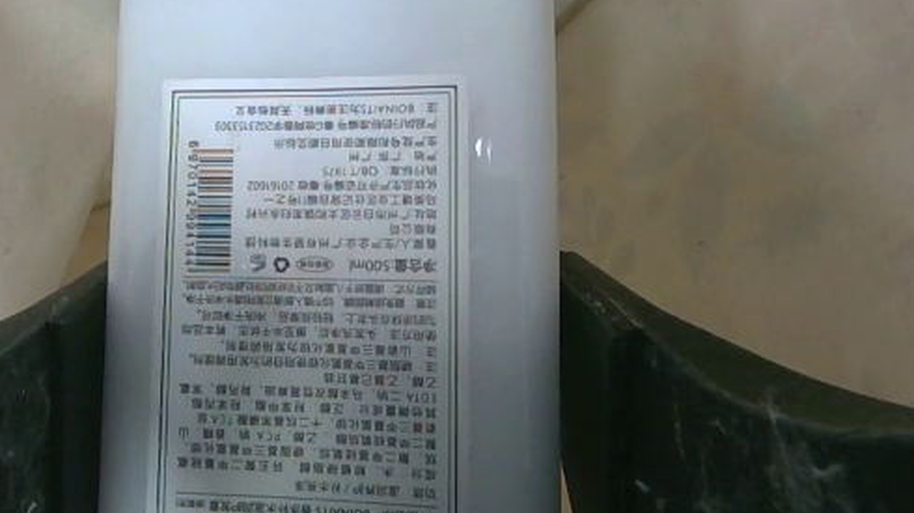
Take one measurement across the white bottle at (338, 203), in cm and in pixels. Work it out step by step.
Physical size ≈ 6.7 cm
Edges: (112, 203), (556, 203)
Size in pixels = 556 - 112 = 444 px
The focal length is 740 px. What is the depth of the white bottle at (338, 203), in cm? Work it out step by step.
Distance = focal length · physical size / size in pixels = 740 · 6.7 / 444 = 11.2 cm
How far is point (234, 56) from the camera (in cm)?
11.2
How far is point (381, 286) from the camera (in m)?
0.105
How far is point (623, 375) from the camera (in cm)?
9.4
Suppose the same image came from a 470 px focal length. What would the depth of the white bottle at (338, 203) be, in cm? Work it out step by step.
Distance = focal length · physical size / size in pixels = 470 · 6.7 / 444 = 7.1 cm
